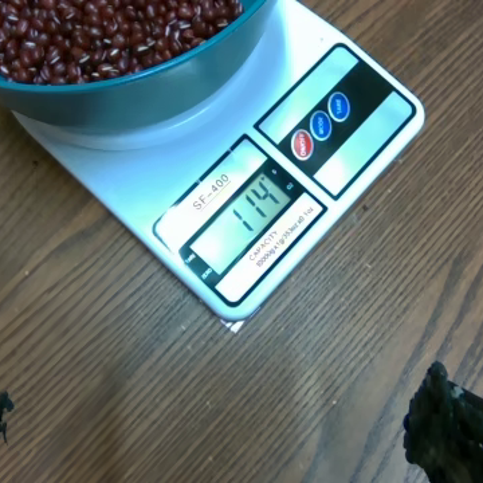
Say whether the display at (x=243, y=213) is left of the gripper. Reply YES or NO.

NO

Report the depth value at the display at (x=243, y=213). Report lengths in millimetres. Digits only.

212

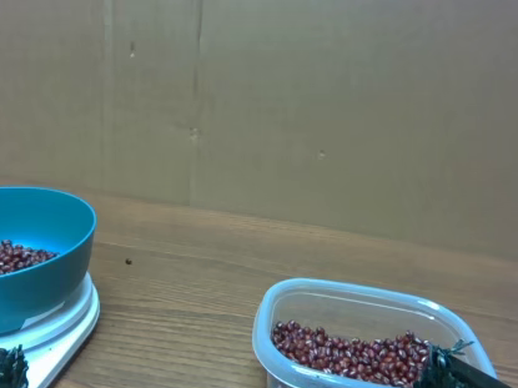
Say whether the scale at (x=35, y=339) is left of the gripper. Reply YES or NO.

YES

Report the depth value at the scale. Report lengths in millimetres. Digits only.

307

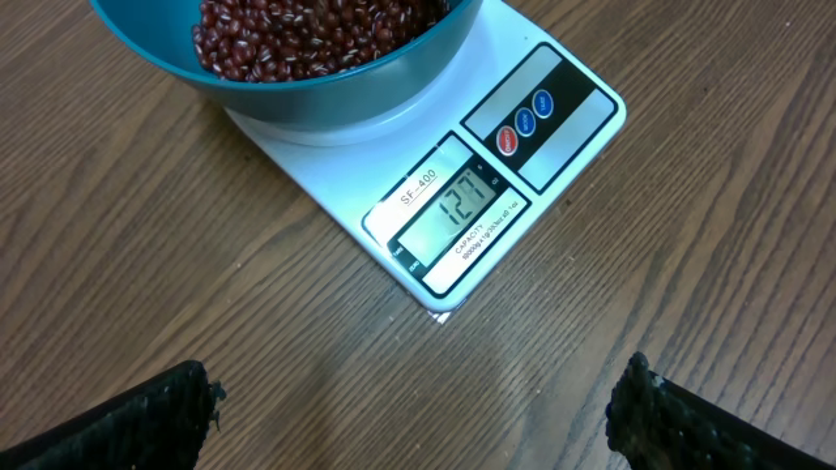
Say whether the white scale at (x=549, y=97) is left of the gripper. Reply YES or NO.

NO

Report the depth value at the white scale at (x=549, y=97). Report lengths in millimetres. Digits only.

224

